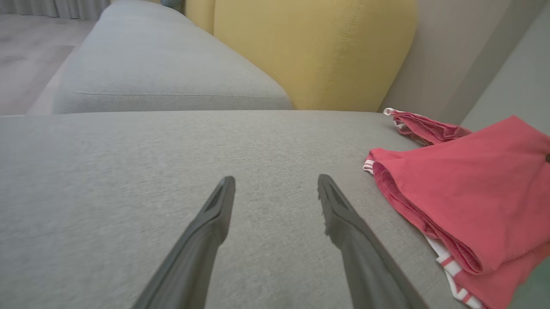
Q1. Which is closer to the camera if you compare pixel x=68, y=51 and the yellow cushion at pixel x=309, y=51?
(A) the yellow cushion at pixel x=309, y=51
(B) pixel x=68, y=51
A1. A

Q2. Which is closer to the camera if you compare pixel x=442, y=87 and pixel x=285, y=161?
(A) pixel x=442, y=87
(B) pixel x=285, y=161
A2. B

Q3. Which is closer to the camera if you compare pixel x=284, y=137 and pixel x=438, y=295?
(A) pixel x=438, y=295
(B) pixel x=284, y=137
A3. A

